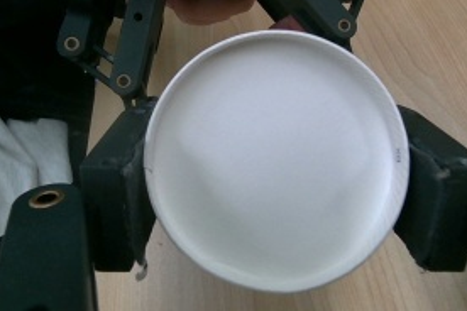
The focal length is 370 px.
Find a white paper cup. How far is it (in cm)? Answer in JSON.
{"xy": [278, 147], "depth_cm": 7.9}
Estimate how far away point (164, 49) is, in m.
0.339
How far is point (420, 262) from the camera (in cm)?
7.6
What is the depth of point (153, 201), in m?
0.075
